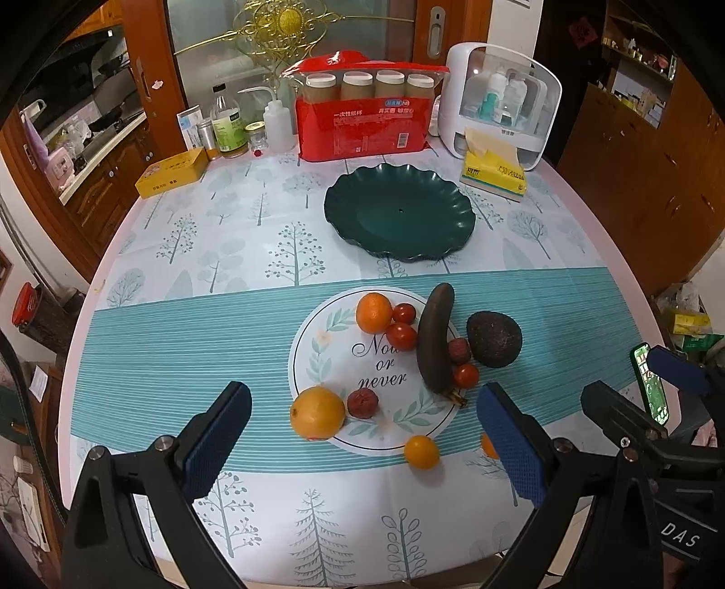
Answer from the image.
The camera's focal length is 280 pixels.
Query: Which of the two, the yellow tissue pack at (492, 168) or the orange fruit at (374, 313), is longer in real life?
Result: The yellow tissue pack.
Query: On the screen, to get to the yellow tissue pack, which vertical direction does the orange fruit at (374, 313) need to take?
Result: Up.
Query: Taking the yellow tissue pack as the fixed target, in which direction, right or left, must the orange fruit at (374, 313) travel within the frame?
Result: Right.
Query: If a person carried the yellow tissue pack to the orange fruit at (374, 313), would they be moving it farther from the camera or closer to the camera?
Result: Closer.
